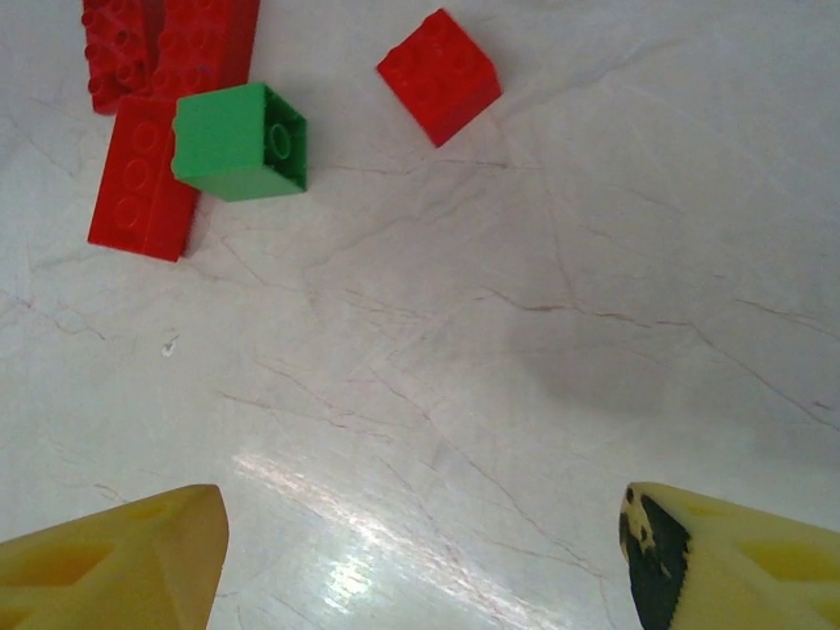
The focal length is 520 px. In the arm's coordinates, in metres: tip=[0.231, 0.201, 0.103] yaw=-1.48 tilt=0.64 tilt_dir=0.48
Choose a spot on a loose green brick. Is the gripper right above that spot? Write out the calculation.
Loose green brick: at (240, 141)
Going straight down, the gripper lands at: (492, 449)
Offset right in the image ≈ -0.081 m
Offset up in the image ≈ 0.111 m
Image right, in the arm's axes = (cos(yaw), sin(yaw)) = (cos(-1.48), sin(-1.48)) = (0.091, -0.996)
Image up, in the arm's axes = (-sin(yaw), cos(yaw)) = (0.996, 0.091)
Move = offset right × image right + offset up × image up = -0.081 × (0.091, -0.996) + 0.111 × (0.996, 0.091) = (0.103, 0.091) m
Goal = tip + move = (0.231, 0.201) + (0.103, 0.091) = (0.334, 0.292) m
Length of the move = √(0.103² + 0.091²) = 0.137 m
Lined up (within 0.02 m)? 0.137 ≥ 0.02, so no
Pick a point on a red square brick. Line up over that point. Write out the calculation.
Red square brick: at (440, 75)
Going straight down, the gripper lands at: (492, 449)
Offset right in the image ≈ -0.010 m
Offset up in the image ≈ 0.128 m
Image right, in the arm's axes = (cos(yaw), sin(yaw)) = (cos(-1.48), sin(-1.48)) = (0.091, -0.996)
Image up, in the arm's axes = (-sin(yaw), cos(yaw)) = (0.996, 0.091)
Move = offset right × image right + offset up × image up = -0.010 × (0.091, -0.996) + 0.128 × (0.996, 0.091) = (0.127, 0.022) m
Goal = tip + move = (0.231, 0.201) + (0.127, 0.022) = (0.358, 0.223) m
Length of the move = √(0.127² + 0.022²) = 0.129 m
Lined up before the move (within 0.02 m)? 0.129 ≥ 0.02, so no
